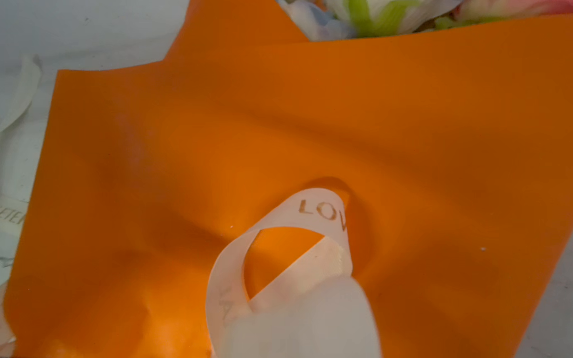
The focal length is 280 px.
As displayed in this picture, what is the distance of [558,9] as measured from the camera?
12.7 cm

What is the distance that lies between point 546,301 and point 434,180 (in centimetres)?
8.9

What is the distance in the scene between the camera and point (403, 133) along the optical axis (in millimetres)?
135

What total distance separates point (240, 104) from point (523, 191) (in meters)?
0.144

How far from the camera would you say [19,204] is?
10.42 inches

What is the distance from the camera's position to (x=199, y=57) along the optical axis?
16.8cm

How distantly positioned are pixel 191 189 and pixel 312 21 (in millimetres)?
109

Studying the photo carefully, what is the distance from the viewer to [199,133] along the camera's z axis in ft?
0.541

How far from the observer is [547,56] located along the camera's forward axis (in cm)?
12.0

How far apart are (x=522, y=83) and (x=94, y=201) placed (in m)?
0.234

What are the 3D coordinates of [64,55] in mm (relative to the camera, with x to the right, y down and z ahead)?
(-225, -118, 307)

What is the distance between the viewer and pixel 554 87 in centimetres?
11.8

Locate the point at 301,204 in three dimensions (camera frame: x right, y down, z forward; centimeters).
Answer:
(0.7, 1.1, 12.8)

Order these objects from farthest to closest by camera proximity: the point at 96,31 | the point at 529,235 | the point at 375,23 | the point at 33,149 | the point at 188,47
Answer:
the point at 96,31, the point at 33,149, the point at 188,47, the point at 375,23, the point at 529,235

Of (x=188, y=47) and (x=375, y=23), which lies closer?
(x=375, y=23)

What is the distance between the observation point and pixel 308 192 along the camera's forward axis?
136mm

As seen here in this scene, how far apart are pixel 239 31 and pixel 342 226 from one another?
0.118 m

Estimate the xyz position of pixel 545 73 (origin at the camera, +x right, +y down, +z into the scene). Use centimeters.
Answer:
(11.9, -4.5, 12.0)

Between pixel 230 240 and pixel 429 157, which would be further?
pixel 230 240

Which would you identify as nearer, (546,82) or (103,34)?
(546,82)

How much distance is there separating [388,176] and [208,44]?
0.124 meters

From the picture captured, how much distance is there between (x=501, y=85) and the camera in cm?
12.4

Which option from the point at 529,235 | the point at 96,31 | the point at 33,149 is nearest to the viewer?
the point at 529,235
